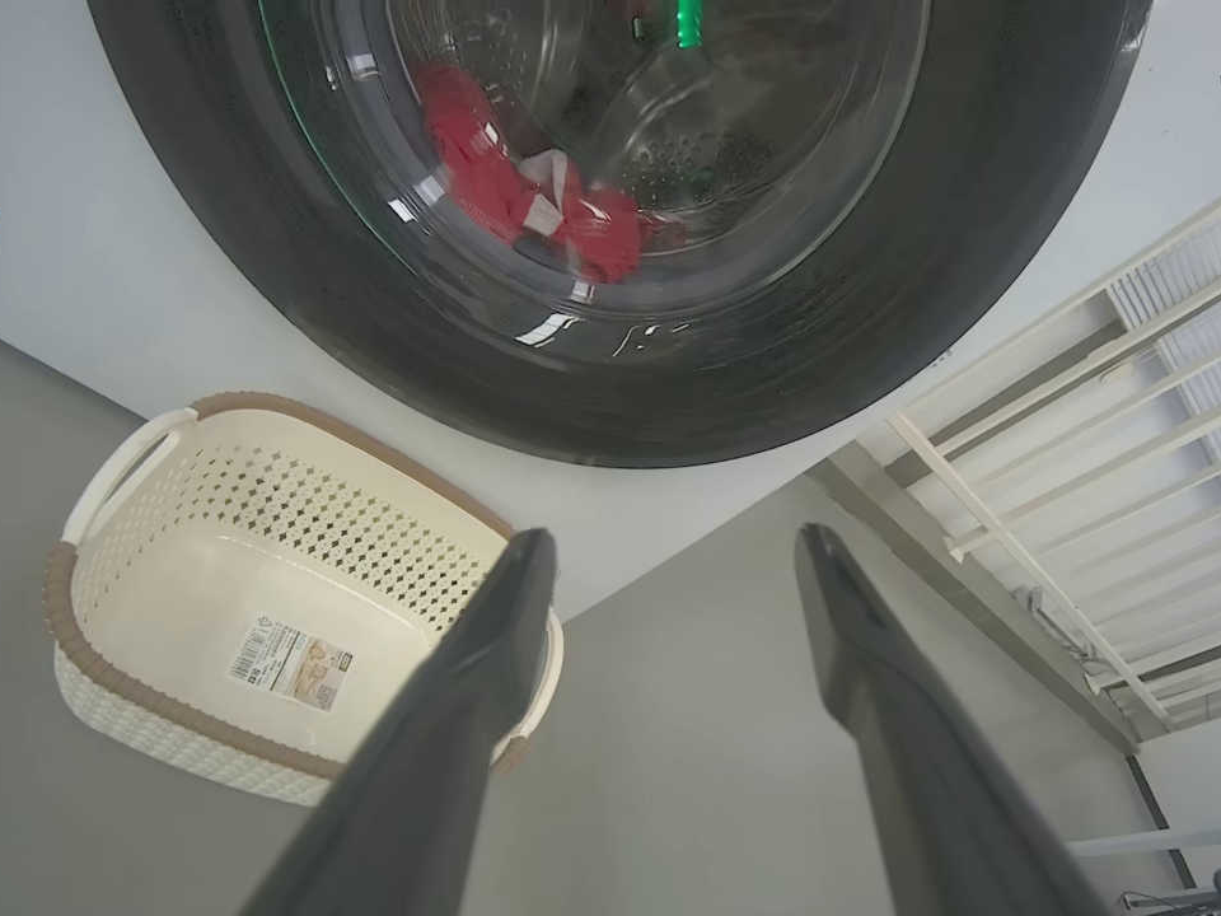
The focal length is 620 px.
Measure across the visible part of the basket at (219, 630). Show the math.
True span ≈ 24.8 cm
Endpoints: (140, 750), (354, 429)
Span in the image = √((354 - 140)² + (750 - 429)²) = 386 px
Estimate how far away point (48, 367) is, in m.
0.469
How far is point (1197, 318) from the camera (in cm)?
151.0
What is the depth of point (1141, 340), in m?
1.547
